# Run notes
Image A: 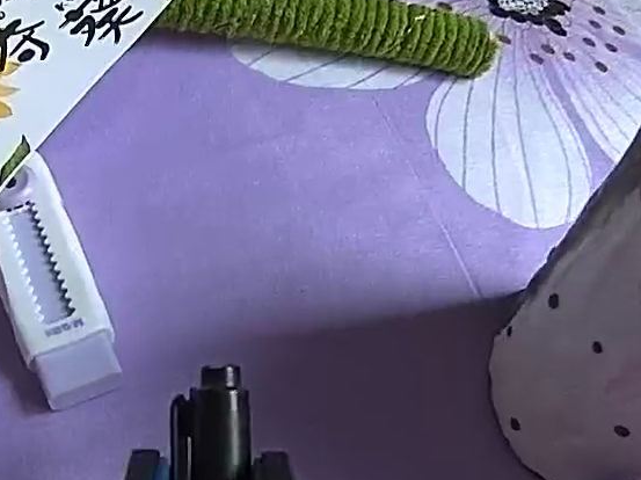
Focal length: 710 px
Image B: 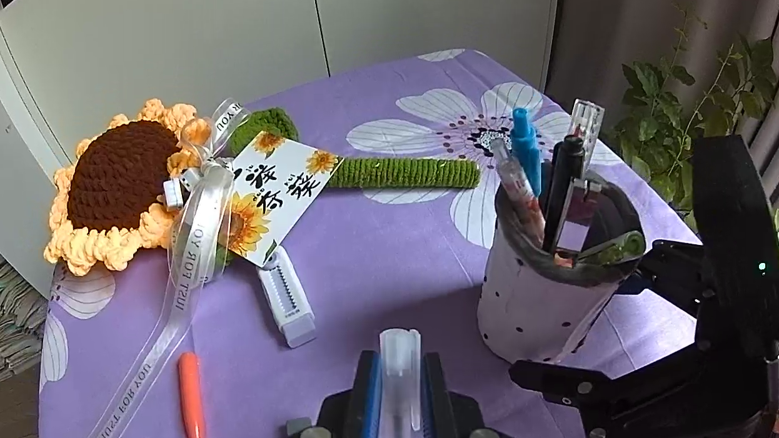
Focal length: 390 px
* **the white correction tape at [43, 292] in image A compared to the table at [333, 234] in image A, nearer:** The white correction tape
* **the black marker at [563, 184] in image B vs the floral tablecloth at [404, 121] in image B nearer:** The black marker
